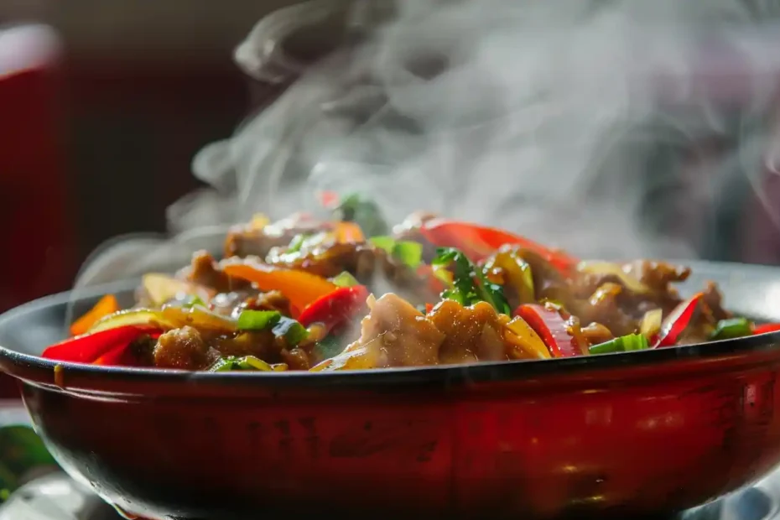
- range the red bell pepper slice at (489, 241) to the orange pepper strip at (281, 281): 7 cm.
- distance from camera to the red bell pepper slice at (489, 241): 45 cm.
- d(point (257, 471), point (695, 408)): 10 cm.
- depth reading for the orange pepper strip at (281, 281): 42 cm.
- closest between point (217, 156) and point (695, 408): Point (695, 408).
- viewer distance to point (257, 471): 34 cm.
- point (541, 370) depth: 33 cm.
